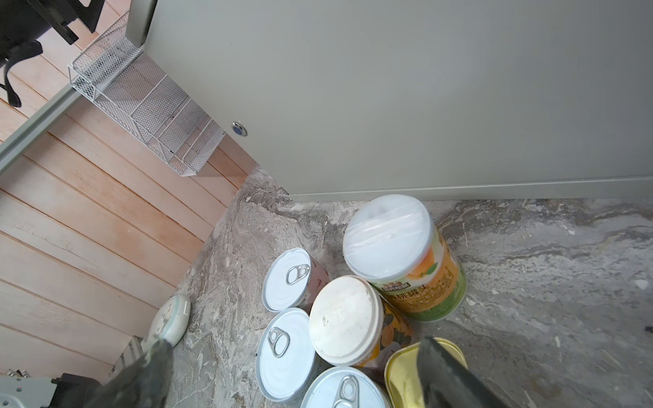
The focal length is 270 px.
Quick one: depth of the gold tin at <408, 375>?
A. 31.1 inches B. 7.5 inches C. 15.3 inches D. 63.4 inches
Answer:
B
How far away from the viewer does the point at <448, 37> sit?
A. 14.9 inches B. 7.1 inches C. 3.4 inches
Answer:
B
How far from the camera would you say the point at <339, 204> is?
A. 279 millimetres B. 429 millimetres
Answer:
B
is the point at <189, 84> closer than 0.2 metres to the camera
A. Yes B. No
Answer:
B
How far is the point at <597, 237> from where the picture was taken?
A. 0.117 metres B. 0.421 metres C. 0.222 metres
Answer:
C
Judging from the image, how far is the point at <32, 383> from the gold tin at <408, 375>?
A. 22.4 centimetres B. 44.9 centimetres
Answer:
B
